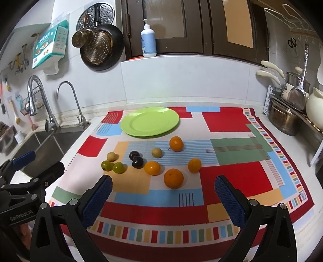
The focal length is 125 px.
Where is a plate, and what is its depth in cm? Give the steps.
Position in the image: (150, 122)
Edge pixels: (120, 126), (179, 118)
Size in the image = √((179 − 120)² + (126 − 118)²) = 60 px
Actual size ≈ 22.3 cm
Distance from the camera = focal length × actual size / size in the image = 125 × 22.3 / 60 = 46.5 cm
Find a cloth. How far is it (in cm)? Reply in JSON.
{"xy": [231, 177], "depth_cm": 25.1}
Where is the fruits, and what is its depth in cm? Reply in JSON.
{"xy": [153, 163], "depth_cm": 27.3}
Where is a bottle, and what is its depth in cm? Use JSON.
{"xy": [148, 40], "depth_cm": 38.9}
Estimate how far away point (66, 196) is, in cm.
22.1
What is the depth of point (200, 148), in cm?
34.3
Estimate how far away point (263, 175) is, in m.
0.235
